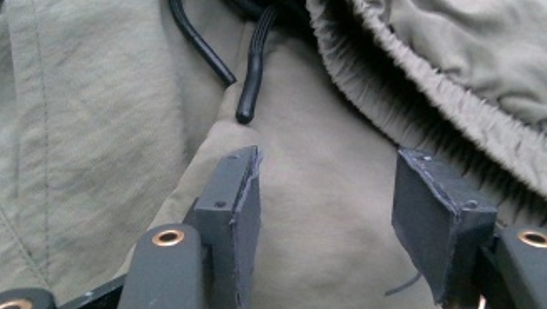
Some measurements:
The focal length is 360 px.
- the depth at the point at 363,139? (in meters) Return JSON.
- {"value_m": 0.167}
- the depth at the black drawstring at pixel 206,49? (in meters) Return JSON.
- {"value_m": 0.171}
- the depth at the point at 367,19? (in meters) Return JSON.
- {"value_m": 0.174}
